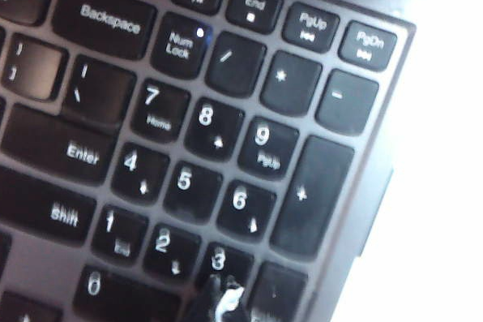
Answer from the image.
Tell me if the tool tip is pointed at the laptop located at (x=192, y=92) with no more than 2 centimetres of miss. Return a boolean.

False

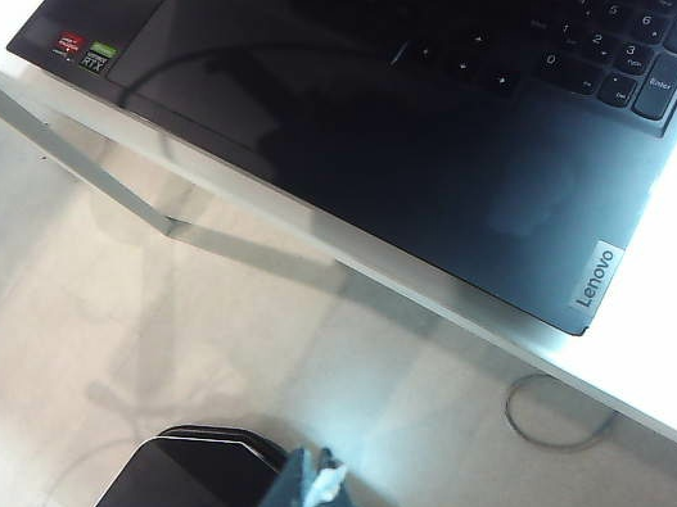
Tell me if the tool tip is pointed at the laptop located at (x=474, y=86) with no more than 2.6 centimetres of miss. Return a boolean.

False

